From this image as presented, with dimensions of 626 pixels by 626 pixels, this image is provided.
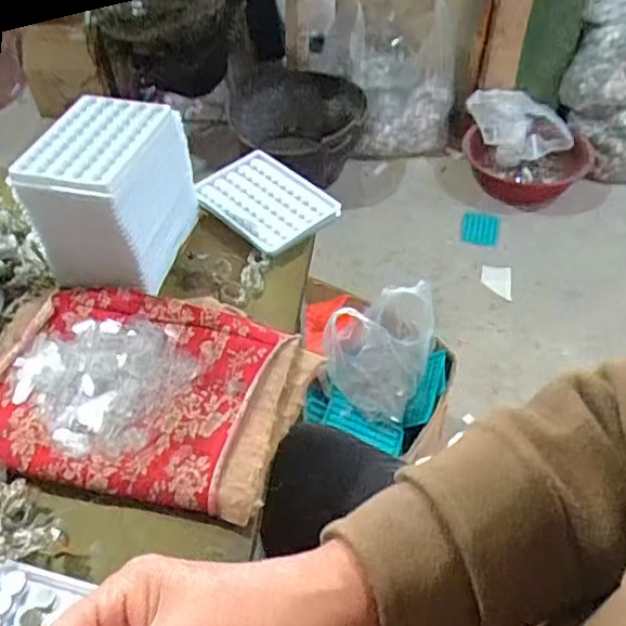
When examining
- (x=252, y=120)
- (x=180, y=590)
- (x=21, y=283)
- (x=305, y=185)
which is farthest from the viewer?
(x=252, y=120)

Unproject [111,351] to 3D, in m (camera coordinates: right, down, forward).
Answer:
(-0.152, 0.029, 0.468)

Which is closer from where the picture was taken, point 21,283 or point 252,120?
point 21,283

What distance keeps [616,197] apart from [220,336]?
1585 mm

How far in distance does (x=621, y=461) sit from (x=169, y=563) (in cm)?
21.1

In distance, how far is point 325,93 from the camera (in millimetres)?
1767

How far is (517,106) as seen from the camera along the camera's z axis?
65.45 inches

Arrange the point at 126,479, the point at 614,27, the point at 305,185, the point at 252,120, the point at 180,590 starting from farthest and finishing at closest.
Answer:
1. the point at 252,120
2. the point at 614,27
3. the point at 305,185
4. the point at 126,479
5. the point at 180,590

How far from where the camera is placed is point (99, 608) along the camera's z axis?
9.63 inches

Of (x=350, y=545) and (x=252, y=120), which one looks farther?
(x=252, y=120)

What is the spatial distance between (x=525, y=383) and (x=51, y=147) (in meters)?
1.11

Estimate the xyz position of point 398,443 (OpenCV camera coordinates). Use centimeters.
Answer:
(13.5, 20.7, 98.5)

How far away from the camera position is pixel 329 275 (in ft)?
5.27

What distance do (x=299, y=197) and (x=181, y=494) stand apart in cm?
31.6

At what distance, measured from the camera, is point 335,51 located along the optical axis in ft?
5.84

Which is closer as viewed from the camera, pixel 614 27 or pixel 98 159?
pixel 98 159

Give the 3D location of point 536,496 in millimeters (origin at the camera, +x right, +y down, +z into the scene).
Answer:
(99, 82, 277)

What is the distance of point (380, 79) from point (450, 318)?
28.39 inches

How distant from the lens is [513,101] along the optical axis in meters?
1.66

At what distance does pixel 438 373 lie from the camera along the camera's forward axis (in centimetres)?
98.4

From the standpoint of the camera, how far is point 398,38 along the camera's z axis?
1.69 metres

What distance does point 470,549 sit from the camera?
264mm

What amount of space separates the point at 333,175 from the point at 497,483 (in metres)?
1.52
